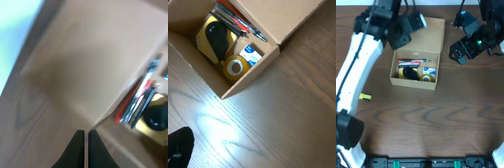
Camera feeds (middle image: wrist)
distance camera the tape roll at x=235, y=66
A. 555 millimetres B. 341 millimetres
B. 341 millimetres

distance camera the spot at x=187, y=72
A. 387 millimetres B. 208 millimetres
A. 387 millimetres

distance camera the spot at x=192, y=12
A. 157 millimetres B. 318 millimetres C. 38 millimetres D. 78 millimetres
B. 318 millimetres

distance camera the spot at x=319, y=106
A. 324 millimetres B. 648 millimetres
A. 324 millimetres

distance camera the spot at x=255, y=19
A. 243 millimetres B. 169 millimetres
A. 243 millimetres

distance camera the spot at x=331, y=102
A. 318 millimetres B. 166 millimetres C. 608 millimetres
A. 318 millimetres

